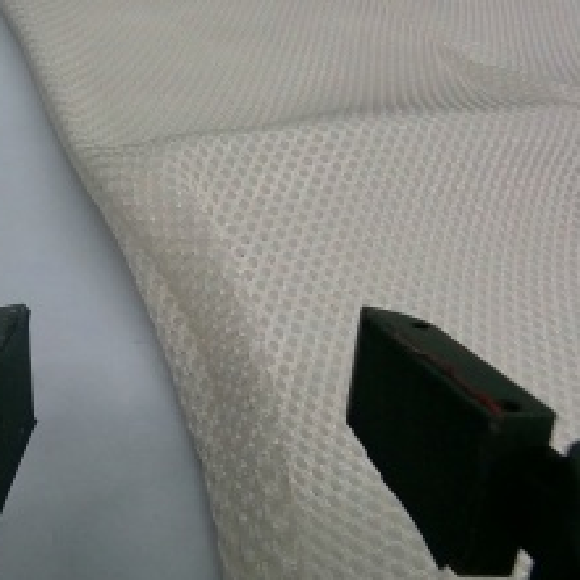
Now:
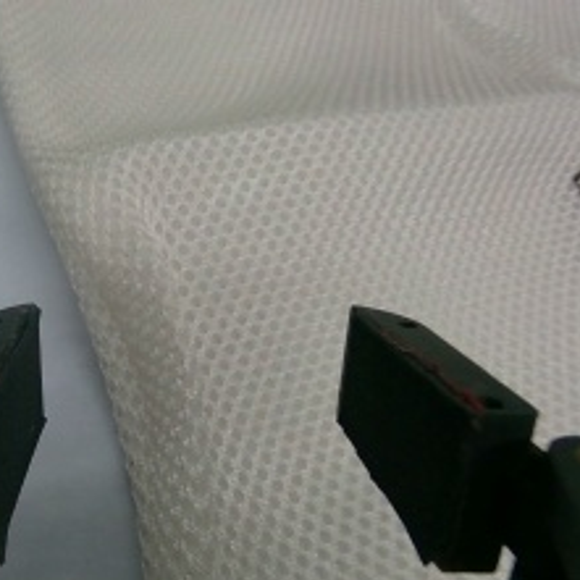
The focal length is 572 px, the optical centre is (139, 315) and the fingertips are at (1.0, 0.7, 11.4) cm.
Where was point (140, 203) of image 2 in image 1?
[193, 187]
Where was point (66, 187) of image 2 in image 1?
[124, 175]
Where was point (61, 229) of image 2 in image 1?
[119, 214]
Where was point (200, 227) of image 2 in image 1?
[248, 210]
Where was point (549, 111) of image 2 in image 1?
[555, 119]
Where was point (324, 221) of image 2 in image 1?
[360, 208]
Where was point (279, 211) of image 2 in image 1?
[319, 198]
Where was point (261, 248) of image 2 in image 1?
[304, 229]
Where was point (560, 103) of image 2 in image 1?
[564, 113]
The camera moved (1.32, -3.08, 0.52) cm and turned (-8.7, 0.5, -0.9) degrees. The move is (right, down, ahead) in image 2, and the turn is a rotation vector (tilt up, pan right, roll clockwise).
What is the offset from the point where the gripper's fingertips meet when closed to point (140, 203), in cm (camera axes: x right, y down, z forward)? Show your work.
Same point in image 1: (193, 187)
Lens distortion: small
With the camera's turn undone = (193, 187) rotated by (8.7, -0.5, 0.9) degrees = (193, 93)
Parallax in y = 93 - 203 = -110 px
Pixels from centre = 93 - 315 = -222 px
Depth = (focal length * move down - pixels from centre * move ahead) / parallax = (572 * (-3.08) - (-222) * 0.52) / (-110) = (-1761.76 - (-115.44)) / (-110) = -1646.32 / (-110) = 15.0 cm
Right of the camera = (x - centre x) * depth / focal length = (140 - 139) * 15.0 / 572 = 0.0 cm
Down from the camera = (y - centre y) * depth / focal length = (203 - 315) * 15.0 / 572 = -2.9 cm
Offset = (right, down, depth) - fingertips = (0.0, -2.9, 15.0) - (1.0, 0.7, 11.4) = (-1.0, -3.6, 3.6) cm
Between the fingers? no
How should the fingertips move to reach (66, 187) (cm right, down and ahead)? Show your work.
Same point in image 1: (124, 175)
Lens distortion: small
With the camera's turn undone = (124, 175) rotated by (8.7, -0.5, 0.9) degrees = (121, 78)
Parallax in y = 78 - 187 = -109 px
Pixels from centre = 78 - 315 = -237 px
Depth = (focal length * move down - pixels from centre * move ahead) / parallax = (572 * (-3.08) - (-237) * 0.52) / (-109) = (-1761.76 - (-123.24)) / (-109) = -1638.52 / (-109) = 15.0 cm
Right of the camera = (x - centre x) * depth / focal length = (66 - 139) * 15.0 / 572 = -1.9 cm
Down from the camera = (y - centre y) * depth / focal length = (187 - 315) * 15.0 / 572 = -3.4 cm
Offset = (right, down, depth) - fingertips = (-1.9, -3.4, 15.0) - (1.0, 0.7, 11.4) = (-2.9, -4.1, 3.6) cm
Between the fingers? no
